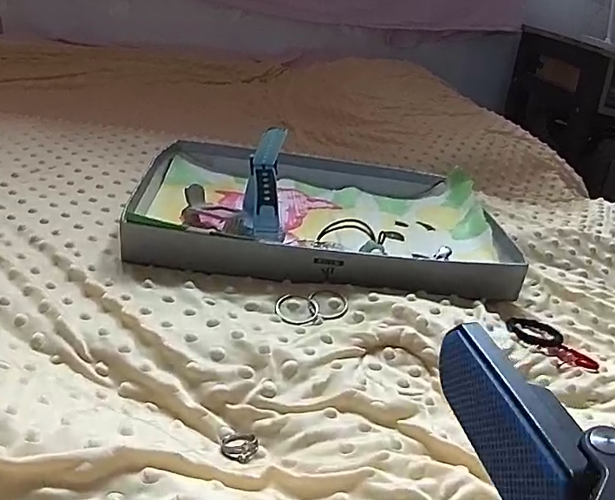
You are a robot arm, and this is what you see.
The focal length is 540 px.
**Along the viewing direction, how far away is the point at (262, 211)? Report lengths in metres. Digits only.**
0.459

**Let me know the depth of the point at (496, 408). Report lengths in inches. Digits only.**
3.6

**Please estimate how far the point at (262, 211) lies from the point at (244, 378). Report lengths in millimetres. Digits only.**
181

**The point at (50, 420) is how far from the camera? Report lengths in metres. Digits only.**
0.236

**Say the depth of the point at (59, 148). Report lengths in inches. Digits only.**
22.4

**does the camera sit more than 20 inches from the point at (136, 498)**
no

